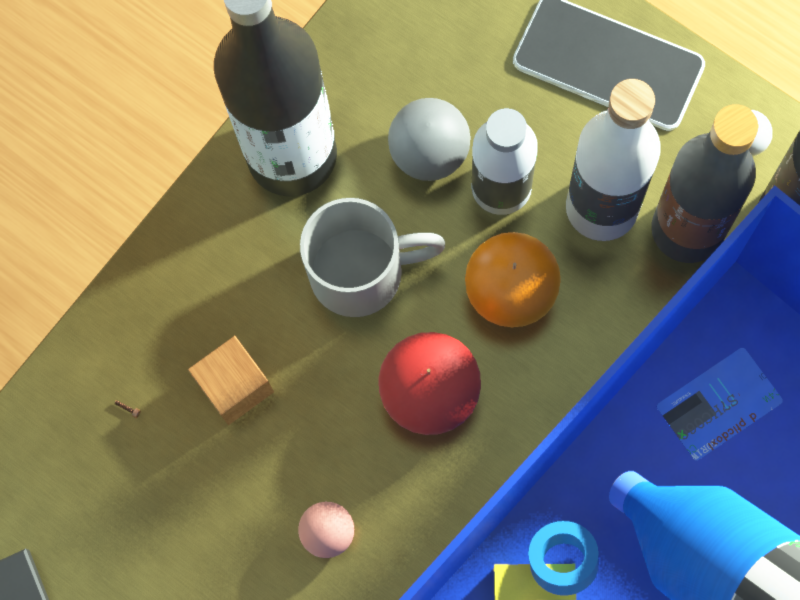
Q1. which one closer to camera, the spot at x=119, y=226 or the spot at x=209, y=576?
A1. spot at x=209, y=576

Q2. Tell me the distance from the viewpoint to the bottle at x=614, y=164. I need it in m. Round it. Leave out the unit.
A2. 1.1

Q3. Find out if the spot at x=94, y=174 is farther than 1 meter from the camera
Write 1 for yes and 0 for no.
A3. 1

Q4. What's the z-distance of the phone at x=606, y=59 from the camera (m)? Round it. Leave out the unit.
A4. 1.3

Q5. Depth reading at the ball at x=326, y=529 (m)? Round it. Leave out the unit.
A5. 1.2

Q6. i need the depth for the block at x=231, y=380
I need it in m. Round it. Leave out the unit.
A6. 1.2

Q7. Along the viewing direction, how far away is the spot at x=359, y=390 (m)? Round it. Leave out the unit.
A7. 1.3

